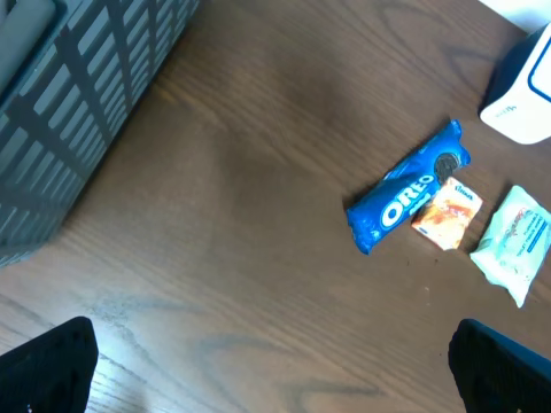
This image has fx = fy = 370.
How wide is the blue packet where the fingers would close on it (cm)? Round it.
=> 5 cm
